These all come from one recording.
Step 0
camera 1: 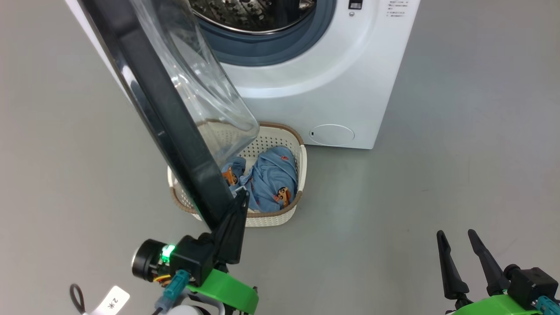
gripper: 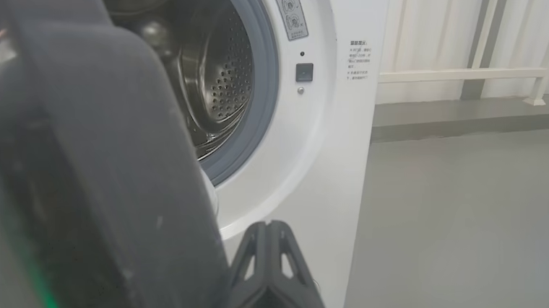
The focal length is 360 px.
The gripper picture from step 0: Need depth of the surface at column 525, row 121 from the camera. approx. 1.409 metres
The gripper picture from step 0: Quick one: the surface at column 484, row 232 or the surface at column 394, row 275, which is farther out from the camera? the surface at column 484, row 232
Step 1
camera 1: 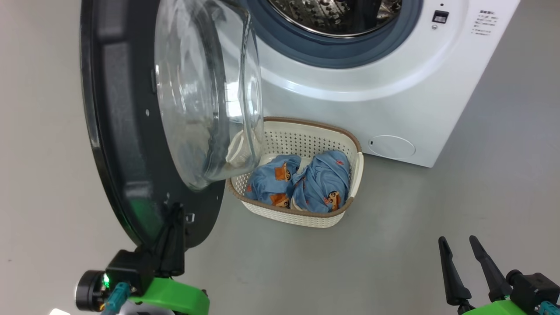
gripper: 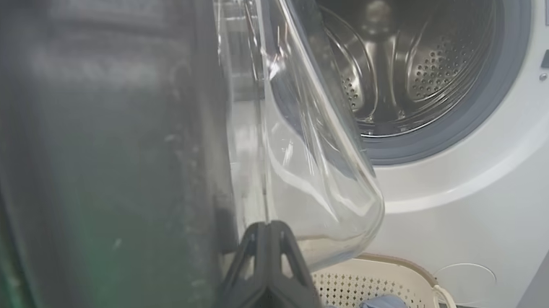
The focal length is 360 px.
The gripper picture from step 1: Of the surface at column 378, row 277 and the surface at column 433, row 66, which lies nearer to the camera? the surface at column 433, row 66
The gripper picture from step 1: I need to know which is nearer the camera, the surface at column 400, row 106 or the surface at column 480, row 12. the surface at column 480, row 12
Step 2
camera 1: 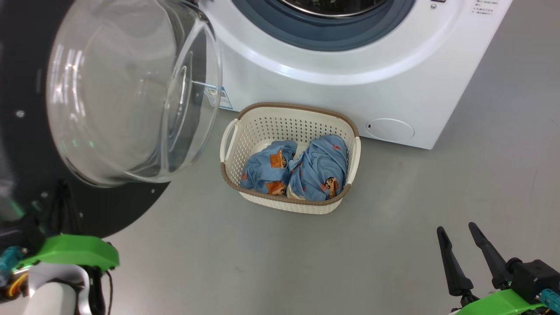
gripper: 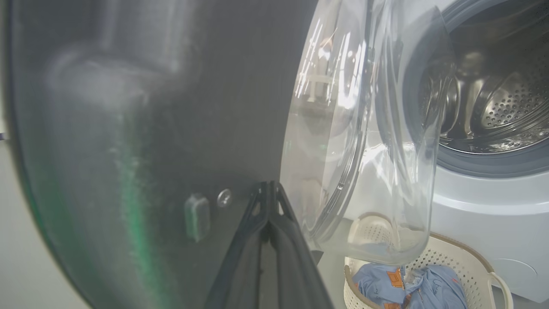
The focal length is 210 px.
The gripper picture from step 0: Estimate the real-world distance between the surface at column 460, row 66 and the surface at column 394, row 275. approx. 1.038 metres
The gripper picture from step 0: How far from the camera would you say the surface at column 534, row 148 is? approx. 1.305 metres
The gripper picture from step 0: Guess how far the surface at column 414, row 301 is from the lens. approx. 0.687 metres
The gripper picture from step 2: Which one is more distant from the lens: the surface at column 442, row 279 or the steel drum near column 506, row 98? the surface at column 442, row 279
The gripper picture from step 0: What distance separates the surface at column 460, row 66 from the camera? approx. 1.438 metres
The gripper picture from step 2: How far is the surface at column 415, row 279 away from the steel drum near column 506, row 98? approx. 0.398 metres
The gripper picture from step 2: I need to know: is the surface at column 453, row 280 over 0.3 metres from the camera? yes
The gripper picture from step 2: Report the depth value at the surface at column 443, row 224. approx. 0.476 metres
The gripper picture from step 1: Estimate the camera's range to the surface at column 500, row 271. approx. 0.560 metres
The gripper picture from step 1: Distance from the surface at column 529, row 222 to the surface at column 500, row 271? approx. 0.103 metres
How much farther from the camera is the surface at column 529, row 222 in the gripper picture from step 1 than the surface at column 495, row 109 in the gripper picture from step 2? 0.138 metres
